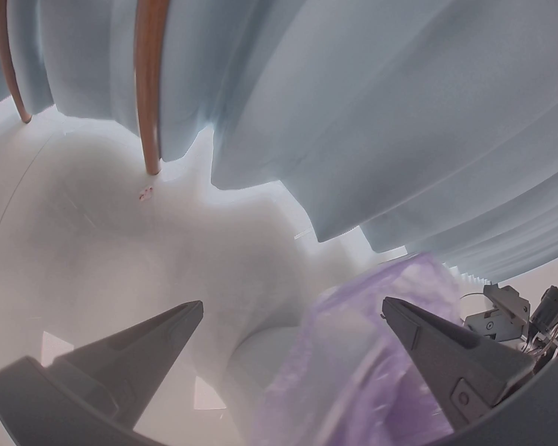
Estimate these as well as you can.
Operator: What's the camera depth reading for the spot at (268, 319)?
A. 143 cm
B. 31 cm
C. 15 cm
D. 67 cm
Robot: B
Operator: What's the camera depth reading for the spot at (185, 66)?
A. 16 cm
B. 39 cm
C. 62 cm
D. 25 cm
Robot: A
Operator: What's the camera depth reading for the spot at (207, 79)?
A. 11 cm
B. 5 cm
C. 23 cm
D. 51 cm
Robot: C
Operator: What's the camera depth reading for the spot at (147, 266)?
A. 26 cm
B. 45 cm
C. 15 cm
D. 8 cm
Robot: A
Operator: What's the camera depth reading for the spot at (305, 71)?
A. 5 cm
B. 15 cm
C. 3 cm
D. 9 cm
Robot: B
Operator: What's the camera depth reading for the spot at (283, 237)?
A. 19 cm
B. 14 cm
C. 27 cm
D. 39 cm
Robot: D
